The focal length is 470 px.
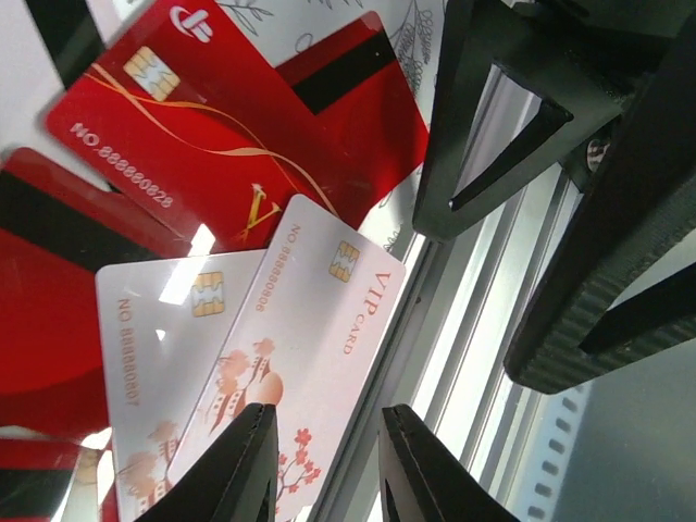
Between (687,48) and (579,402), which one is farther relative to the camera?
(579,402)

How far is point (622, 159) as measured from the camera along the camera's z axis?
0.08 m

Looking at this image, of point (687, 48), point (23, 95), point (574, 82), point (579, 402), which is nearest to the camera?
point (687, 48)

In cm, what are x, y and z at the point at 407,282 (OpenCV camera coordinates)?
(2.1, 0.8, 17.3)

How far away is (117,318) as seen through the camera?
109 millimetres

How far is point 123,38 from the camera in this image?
0.11 metres

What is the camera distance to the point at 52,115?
9.8 cm

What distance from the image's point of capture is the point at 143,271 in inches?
4.39

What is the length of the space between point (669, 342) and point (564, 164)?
146mm

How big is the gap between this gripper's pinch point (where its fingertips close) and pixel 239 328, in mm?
46

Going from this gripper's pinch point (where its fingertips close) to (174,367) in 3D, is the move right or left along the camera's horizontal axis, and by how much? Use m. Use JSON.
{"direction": "left", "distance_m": 0.041}

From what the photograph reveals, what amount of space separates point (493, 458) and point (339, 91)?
16.6cm

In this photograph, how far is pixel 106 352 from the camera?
0.11 m

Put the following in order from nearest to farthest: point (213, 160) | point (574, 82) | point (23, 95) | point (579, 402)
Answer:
1. point (23, 95)
2. point (213, 160)
3. point (574, 82)
4. point (579, 402)

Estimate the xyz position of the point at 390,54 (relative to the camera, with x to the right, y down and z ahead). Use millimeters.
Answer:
(14, -70, 160)

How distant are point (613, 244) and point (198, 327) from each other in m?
0.10

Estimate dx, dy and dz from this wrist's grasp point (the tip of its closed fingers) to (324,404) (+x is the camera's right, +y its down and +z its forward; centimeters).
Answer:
(-0.4, 1.1, 5.5)

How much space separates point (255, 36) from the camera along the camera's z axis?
12.9 centimetres

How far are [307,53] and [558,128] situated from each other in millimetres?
86

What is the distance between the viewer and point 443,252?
18.3 cm

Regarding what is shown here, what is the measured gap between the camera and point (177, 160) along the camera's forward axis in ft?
0.38

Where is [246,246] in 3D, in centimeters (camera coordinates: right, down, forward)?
(-2.8, -0.4, 13.0)

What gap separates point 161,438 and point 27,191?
0.07 metres

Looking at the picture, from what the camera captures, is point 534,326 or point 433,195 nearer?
point 534,326

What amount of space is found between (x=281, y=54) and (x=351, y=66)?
26 millimetres

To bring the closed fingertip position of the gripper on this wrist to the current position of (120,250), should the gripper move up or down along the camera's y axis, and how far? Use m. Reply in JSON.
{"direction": "up", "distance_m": 0.037}

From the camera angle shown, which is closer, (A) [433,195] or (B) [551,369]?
(B) [551,369]
